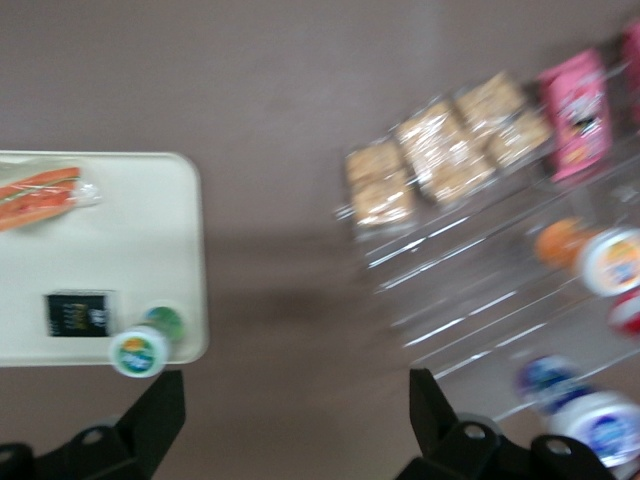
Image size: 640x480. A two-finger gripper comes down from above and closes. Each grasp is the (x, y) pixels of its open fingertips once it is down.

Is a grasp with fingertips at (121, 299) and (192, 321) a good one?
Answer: No

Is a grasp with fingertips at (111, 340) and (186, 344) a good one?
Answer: Yes

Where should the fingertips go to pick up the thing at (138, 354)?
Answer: [[119, 320], [174, 361]]

